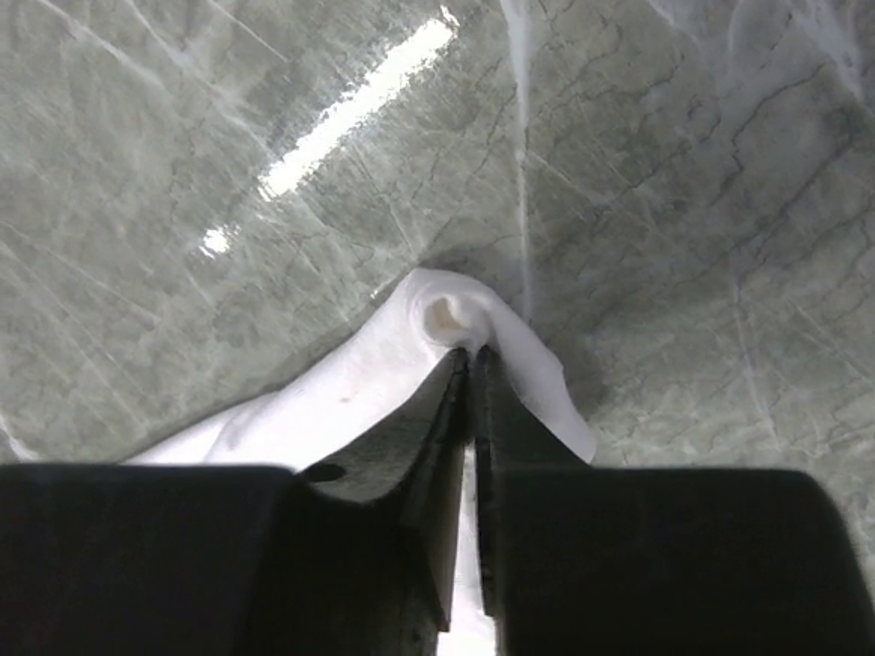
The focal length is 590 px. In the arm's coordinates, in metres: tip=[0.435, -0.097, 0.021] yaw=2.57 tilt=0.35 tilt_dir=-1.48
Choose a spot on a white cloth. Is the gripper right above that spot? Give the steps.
White cloth: at (439, 310)
Going straight down, the gripper lands at: (479, 347)
Gap right in the image ≈ -0.008 m
Gap up in the image ≈ 0.015 m
Image right, in the arm's axes = (cos(yaw), sin(yaw)) = (cos(2.57), sin(2.57)) = (-0.841, 0.541)
Image up, in the arm's axes = (-sin(yaw), cos(yaw)) = (-0.541, -0.841)
Move = gap right * image right + gap up * image up = -0.008 * (-0.841, 0.541) + 0.015 * (-0.541, -0.841) = (-0.001, -0.017) m
Target = tip + move = (0.435, -0.097) + (-0.001, -0.017) = (0.434, -0.114) m
Length of the move = sqrt((-0.001)^2 + (-0.017)^2) = 0.017 m
Lined up (within 0.02 m)? 0.017 < 0.02, so yes
